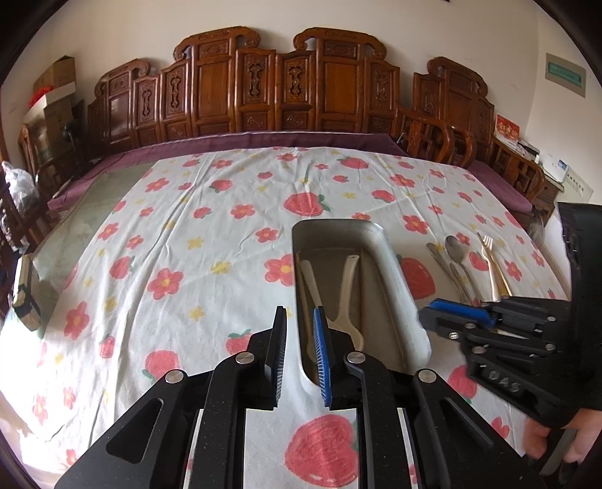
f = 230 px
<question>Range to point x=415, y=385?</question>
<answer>0.063 metres.</answer>
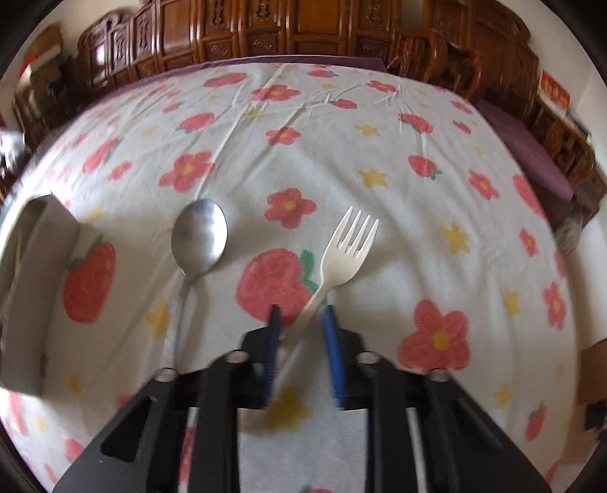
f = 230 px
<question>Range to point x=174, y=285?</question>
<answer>0.137 metres.</answer>
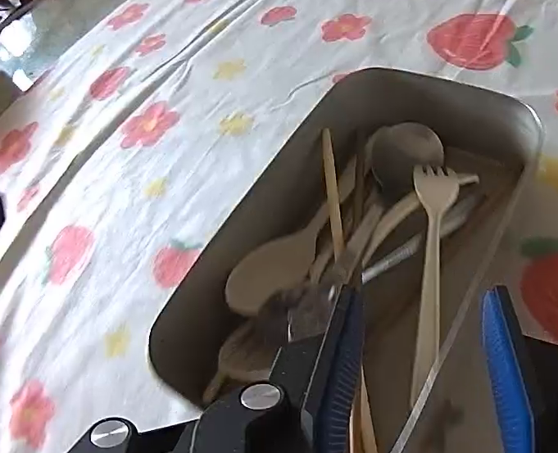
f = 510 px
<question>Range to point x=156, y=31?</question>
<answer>0.511 metres.</answer>
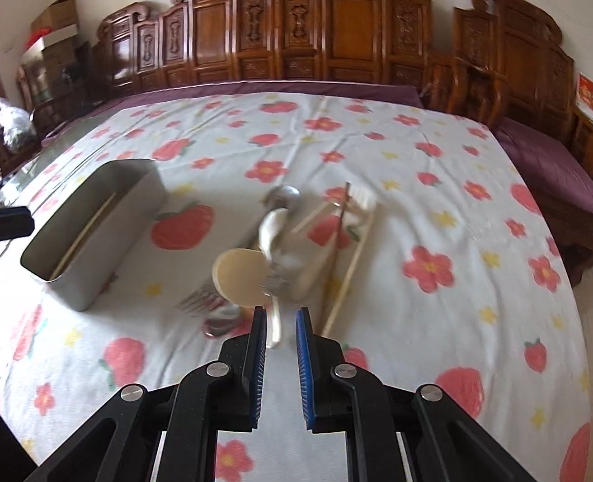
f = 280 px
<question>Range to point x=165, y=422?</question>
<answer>0.060 metres.</answer>
